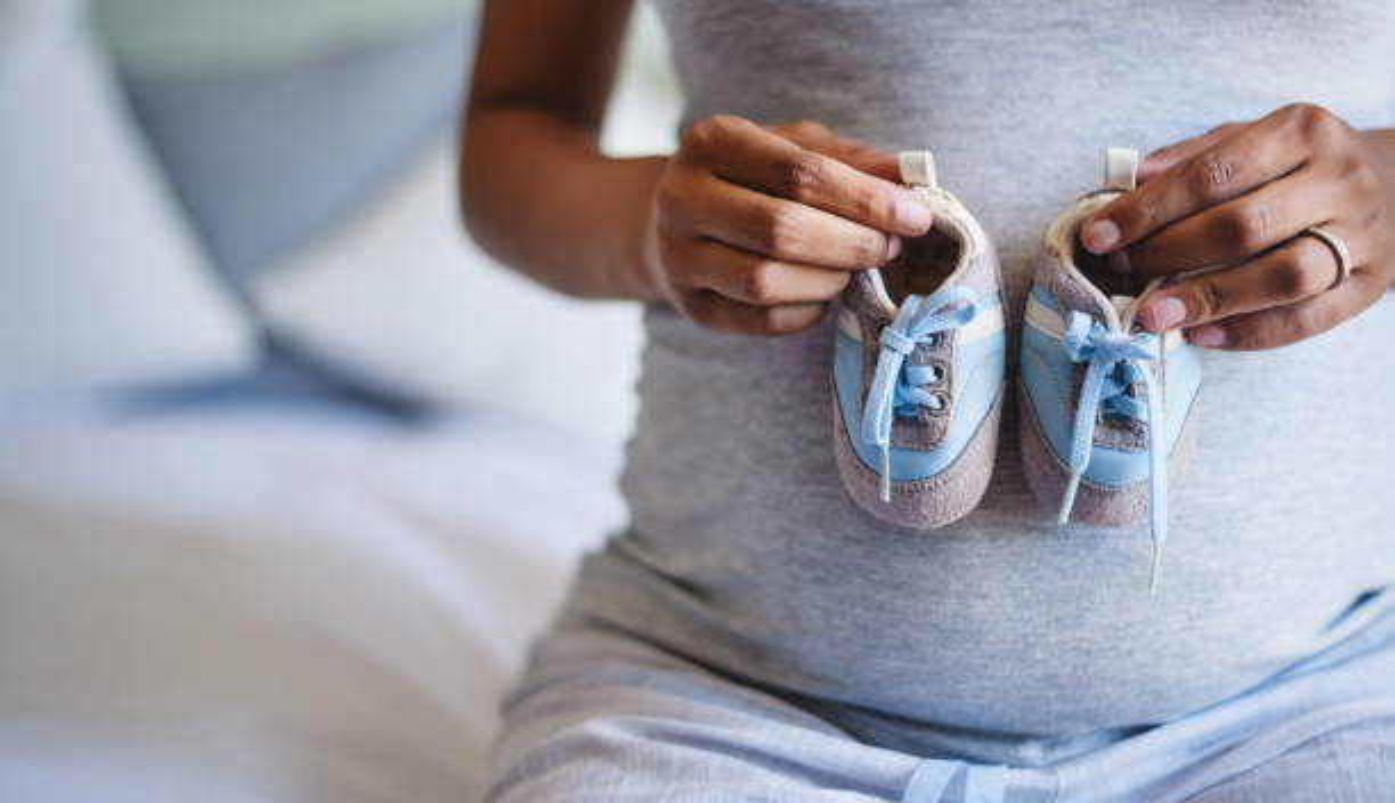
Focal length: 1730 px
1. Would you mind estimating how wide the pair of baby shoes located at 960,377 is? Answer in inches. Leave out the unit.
4.5
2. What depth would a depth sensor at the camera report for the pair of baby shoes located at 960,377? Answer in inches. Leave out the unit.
21.3
